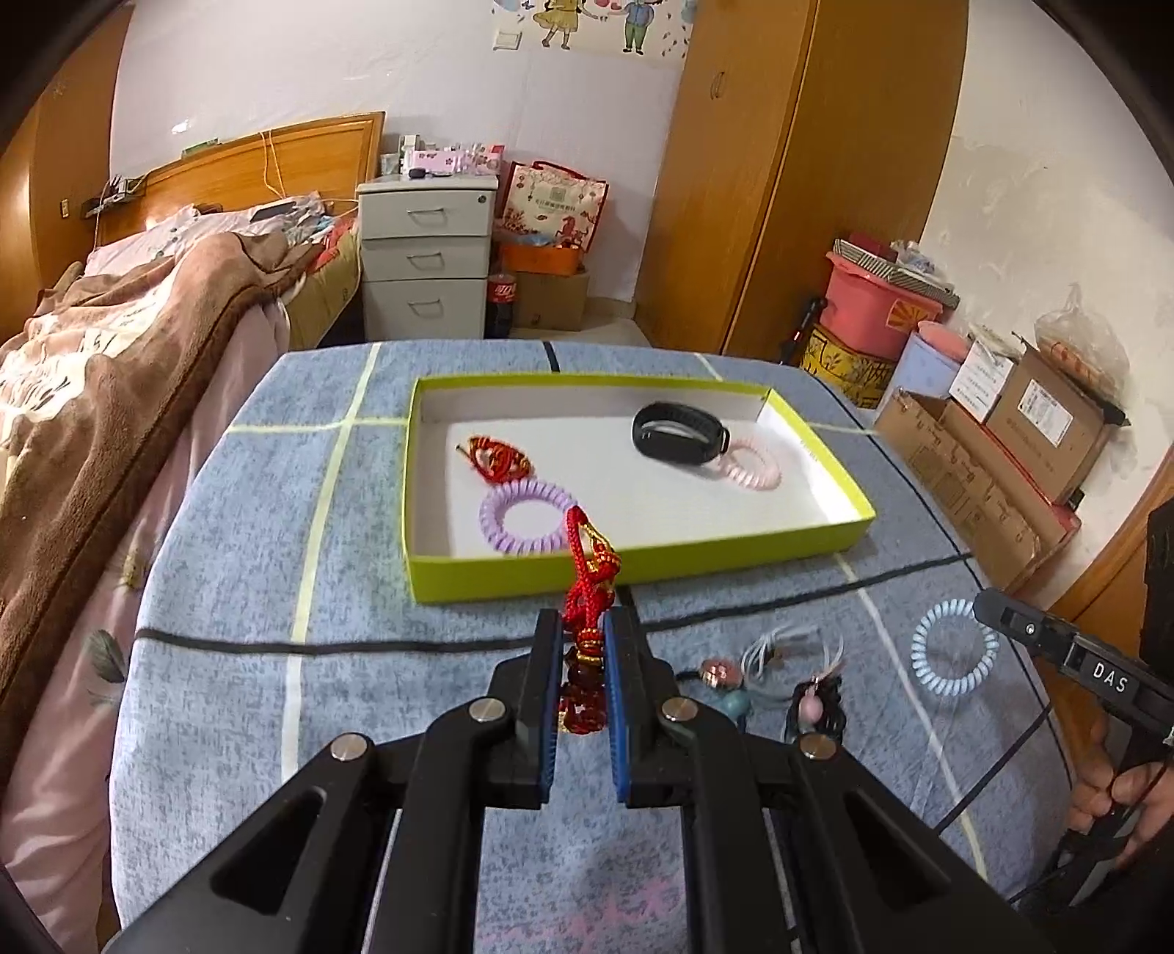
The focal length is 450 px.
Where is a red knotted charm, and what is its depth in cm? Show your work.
Location: (499, 461)
Edge pixels: (474, 436), (518, 480)
Size in pixels = √((518 - 474)² + (480 - 436)²) = 62 px
Physical size ≈ 3.7 cm
Depth = focal length × physical size / size in pixels = 450 × 3.7 / 62 = 26.9 cm
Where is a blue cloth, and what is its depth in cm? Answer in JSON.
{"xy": [585, 875], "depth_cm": 12.3}
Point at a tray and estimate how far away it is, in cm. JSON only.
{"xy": [674, 521], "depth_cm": 25.8}
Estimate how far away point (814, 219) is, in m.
0.835
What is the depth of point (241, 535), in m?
0.196
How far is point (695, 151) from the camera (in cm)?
107.5
